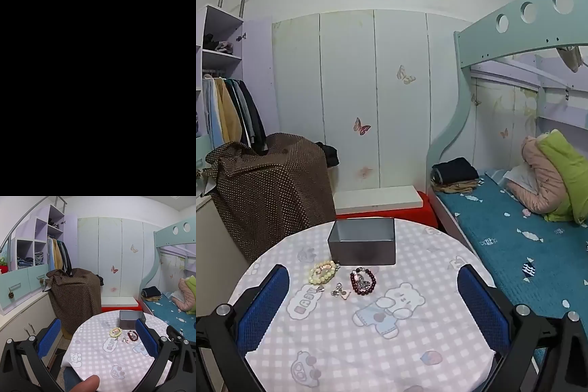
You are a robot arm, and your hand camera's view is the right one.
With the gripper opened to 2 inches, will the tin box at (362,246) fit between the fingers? No.
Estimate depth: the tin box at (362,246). 16.9 inches.
